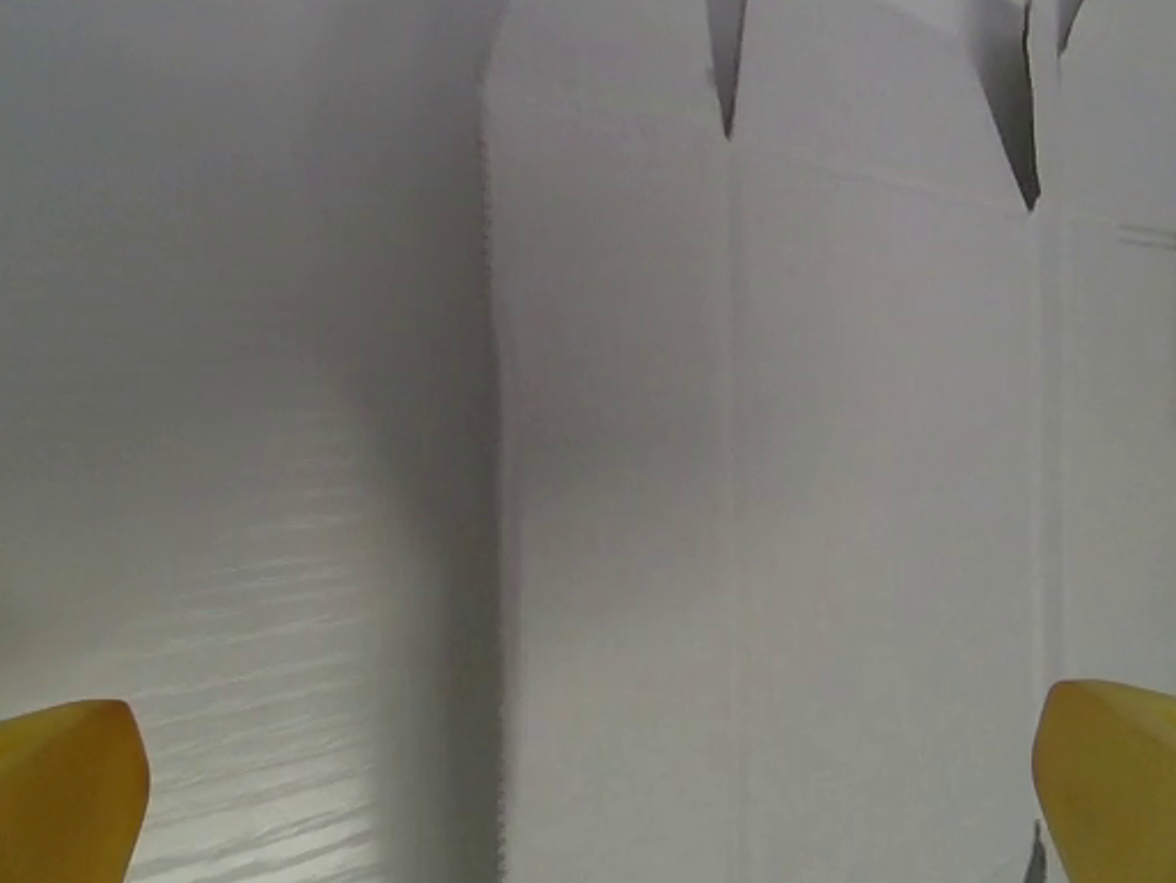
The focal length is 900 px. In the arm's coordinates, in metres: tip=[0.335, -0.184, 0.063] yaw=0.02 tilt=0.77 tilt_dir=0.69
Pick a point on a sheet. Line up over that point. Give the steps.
Sheet: at (860, 432)
Spot straight below the gripper: (376, 641)
Gap right in the picture ≈ 0.109 m
Gap up in the picture ≈ 0.027 m
Picture right, in the arm's axes = (cos(yaw), sin(yaw)) = (cos(0.02), sin(0.02)) = (1.000, 0.020)
Picture up, in the arm's axes = (-sin(yaw), cos(yaw)) = (-0.020, 1.000)
Move = gap right · picture right + gap up · picture up = 0.109 · (1.000, 0.020) + 0.027 · (-0.020, 1.000) = (0.108, 0.029) m
New position = tip + move = (0.335, -0.184) + (0.108, 0.029) = (0.443, -0.155) m
Length of the move = √(0.108² + 0.029²) = 0.112 m
Already lined up (within 0.02 m)? 0.112 ≥ 0.02, so no
